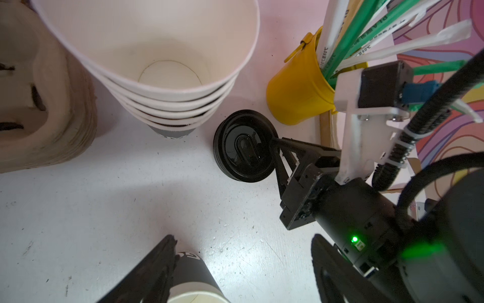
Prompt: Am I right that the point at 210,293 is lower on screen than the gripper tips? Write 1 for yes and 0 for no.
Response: 1

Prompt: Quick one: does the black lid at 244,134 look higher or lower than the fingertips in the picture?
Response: higher

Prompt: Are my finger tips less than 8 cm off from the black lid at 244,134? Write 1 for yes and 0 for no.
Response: 0

